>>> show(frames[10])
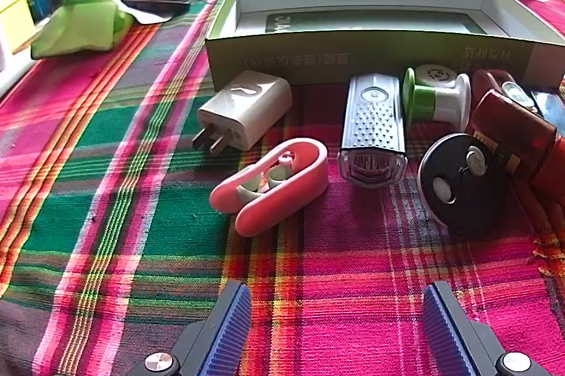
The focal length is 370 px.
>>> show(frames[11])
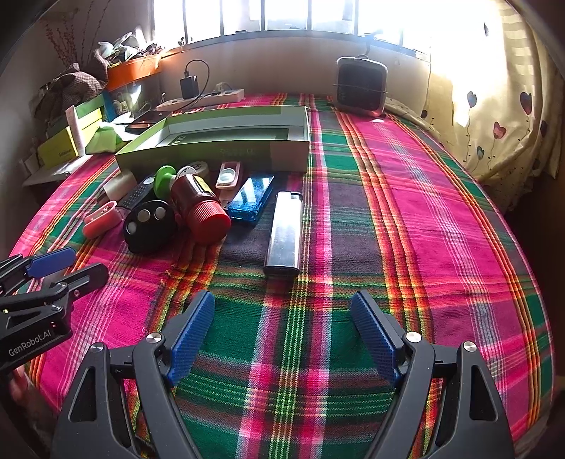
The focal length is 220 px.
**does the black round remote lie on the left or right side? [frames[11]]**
Left.

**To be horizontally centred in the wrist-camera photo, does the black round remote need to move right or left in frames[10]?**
Left.

